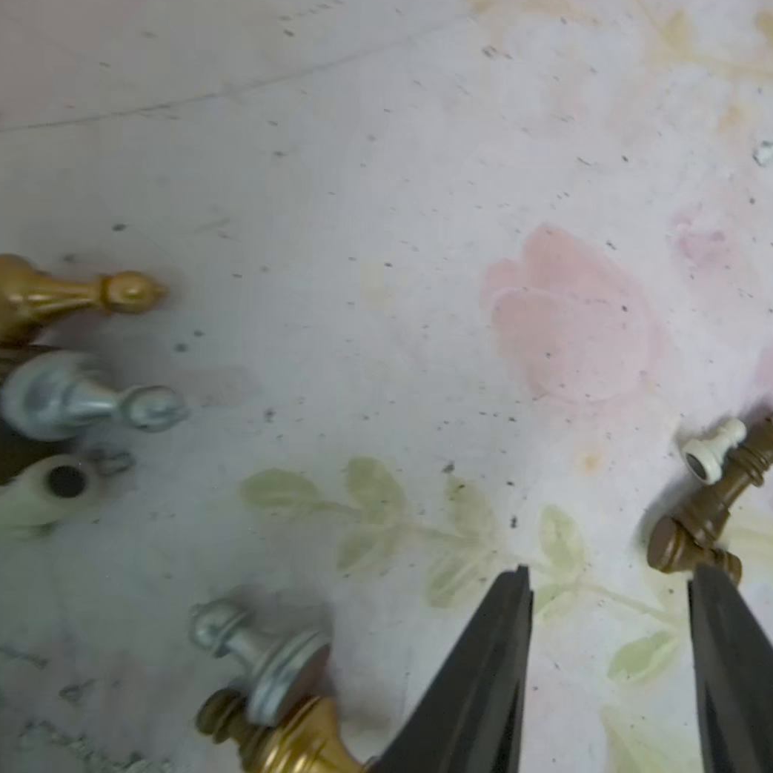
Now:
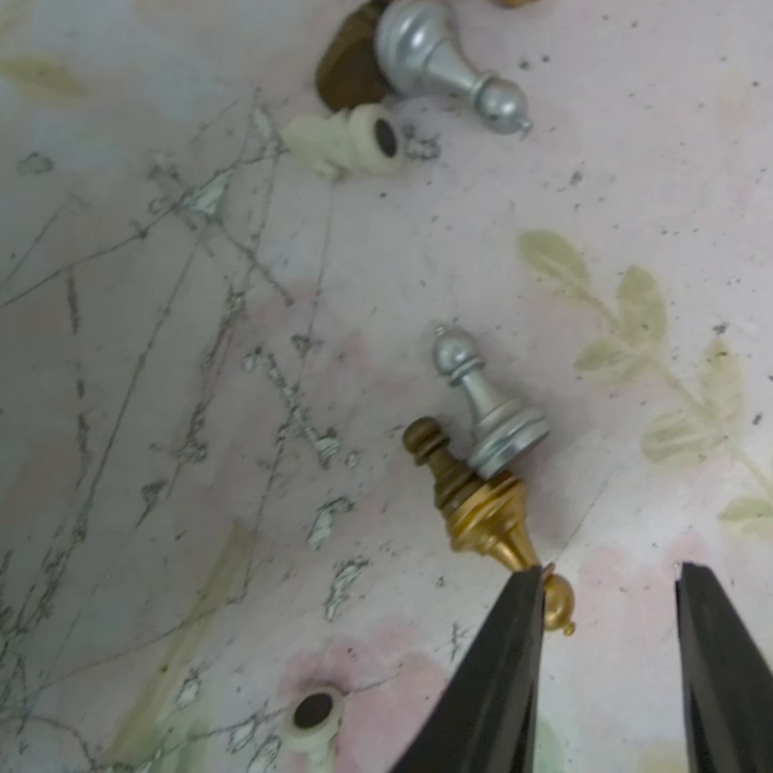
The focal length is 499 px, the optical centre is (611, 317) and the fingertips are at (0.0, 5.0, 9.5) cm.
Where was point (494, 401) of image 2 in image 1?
[260, 648]
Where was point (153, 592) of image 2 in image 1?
out of view
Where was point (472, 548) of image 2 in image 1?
out of view
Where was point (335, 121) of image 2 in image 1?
[7, 493]
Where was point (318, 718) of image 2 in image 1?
out of view
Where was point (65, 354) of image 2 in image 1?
out of view
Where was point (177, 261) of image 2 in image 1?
out of view
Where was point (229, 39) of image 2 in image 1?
out of view
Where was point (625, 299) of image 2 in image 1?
[358, 489]
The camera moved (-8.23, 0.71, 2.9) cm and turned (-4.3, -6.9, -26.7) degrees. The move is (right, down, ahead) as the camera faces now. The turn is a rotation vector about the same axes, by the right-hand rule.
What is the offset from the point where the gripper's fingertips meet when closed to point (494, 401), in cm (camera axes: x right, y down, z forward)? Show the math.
Same point in image 1: (260, 648)
Lens distortion: small
With the camera's turn undone = (260, 648) rotated by (4.3, 6.9, 26.7) degrees = (263, 418)
Disparity in x = 263 - 494 = -231 px
Pixels from centre = 263 - 611 = -348 px
Depth = (focal length * move right - pixels from centre * move ahead) / disparity = (499 * (-8.23) - (-348) * 2.9) / (-231) = (-4106.77 - (-1009.2)) / (-231) = -3097.57 / (-231) = 13.4 cm
Right of the camera ≈ -3.1 cm
Down from the camera ≈ 2.1 cm
From the fingertips = (right, down, depth) - fingertips = (-3.1, 2.1, 13.4) - (0.0, 5.0, 9.5) = (-3.1, -2.9, 3.9) cm
Between the fingers? no
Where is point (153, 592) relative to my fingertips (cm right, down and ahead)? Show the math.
Same point in image 1: out of view, so can't triangulate
Estimated depth ≈ 15.2 cm
Right of the camera ≈ -14.0 cm
Down from the camera ≈ 7.9 cm
From the fingertips = (right, down, depth) - fingertips = (-14.0, 7.9, 15.2) - (0.0, 5.0, 9.5) = (-14.0, 2.9, 5.7) cm
Between the fingers? no
